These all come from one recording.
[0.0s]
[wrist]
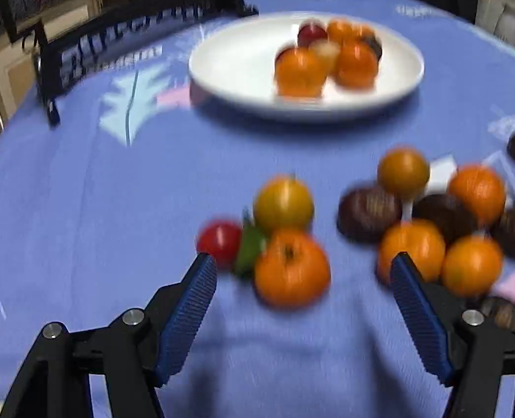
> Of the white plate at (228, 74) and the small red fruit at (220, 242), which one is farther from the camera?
The white plate.
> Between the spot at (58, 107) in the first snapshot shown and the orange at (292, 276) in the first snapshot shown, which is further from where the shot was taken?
The spot at (58, 107) in the first snapshot shown.
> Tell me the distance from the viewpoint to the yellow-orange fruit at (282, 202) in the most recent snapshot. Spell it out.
Seventeen centimetres.
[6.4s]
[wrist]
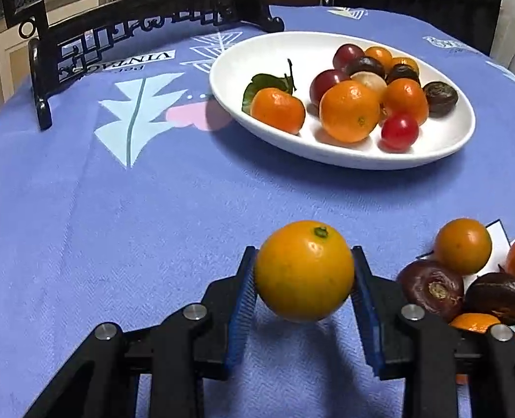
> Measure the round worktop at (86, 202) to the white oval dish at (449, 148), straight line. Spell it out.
Twenty-seven centimetres.
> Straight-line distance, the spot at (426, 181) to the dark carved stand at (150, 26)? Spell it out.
Forty-one centimetres.
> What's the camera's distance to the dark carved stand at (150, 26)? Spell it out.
Thirty-six centimetres.
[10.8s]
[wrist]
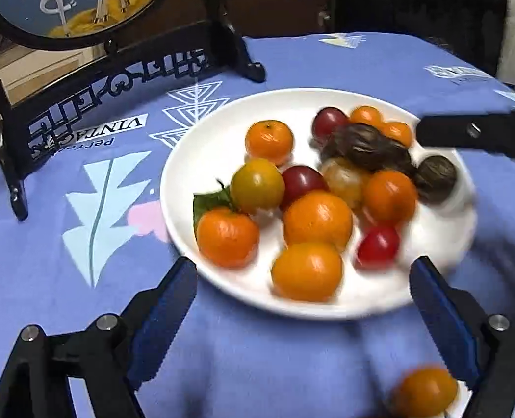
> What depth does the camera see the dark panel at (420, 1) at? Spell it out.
Eighty-eight centimetres.
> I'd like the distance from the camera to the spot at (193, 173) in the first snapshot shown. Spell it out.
Twenty-three centimetres.
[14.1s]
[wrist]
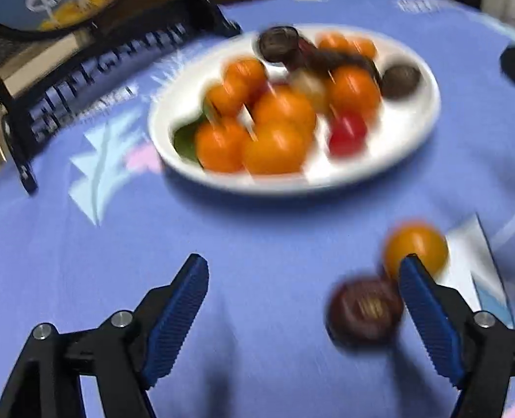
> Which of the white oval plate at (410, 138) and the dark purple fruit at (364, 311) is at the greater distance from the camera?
The white oval plate.
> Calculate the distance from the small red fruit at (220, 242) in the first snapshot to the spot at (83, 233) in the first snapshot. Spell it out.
Thirteen centimetres.
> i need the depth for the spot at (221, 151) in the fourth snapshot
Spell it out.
Twenty centimetres.
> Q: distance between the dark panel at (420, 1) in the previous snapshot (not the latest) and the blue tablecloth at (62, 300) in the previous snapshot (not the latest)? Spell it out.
One hundred forty centimetres.
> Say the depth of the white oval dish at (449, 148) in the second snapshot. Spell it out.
Eighteen centimetres.
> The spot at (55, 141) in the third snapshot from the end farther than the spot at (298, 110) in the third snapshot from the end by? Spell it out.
Five centimetres.
